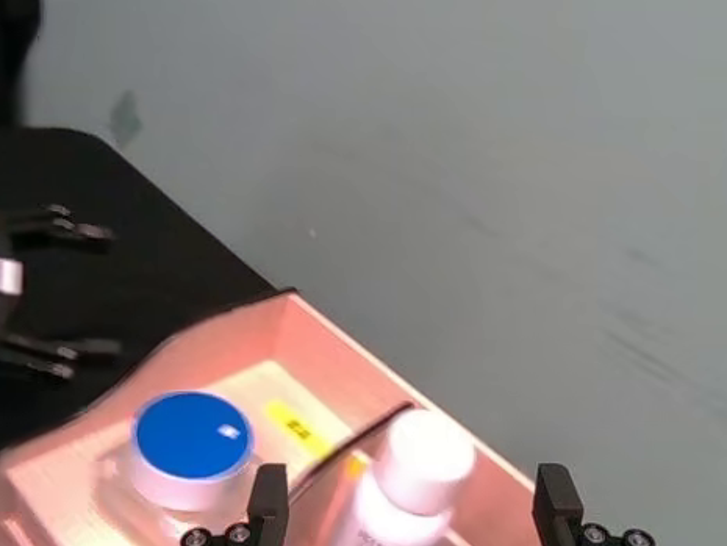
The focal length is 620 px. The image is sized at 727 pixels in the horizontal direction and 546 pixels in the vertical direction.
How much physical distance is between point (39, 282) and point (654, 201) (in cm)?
50.2

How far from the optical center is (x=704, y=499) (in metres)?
0.412

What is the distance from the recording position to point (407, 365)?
22.30 inches

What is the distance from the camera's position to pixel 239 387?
0.390m

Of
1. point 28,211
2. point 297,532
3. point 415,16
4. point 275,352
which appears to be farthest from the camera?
point 415,16

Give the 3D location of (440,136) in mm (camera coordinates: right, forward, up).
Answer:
(61, 492, 108)

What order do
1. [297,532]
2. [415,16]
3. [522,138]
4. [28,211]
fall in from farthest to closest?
[415,16]
[522,138]
[28,211]
[297,532]

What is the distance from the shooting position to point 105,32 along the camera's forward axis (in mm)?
775

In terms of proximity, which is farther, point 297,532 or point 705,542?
point 705,542

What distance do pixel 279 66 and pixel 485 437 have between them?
0.392m

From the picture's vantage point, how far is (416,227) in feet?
1.726

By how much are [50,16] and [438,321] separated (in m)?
0.707

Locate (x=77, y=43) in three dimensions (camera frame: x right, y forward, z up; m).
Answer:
(-0.377, 0.825, 0.303)

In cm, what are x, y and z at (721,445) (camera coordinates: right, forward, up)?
(23.9, 39.8, -11.5)

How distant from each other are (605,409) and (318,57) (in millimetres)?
385

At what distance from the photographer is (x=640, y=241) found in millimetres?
407

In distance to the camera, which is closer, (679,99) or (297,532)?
(297,532)

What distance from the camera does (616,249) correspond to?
1.373 feet

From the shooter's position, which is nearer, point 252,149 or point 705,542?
point 705,542

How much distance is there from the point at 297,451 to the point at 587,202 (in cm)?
25.6

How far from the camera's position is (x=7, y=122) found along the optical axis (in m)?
0.937

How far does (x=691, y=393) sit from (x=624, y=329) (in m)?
0.060

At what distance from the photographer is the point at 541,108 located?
43.3cm
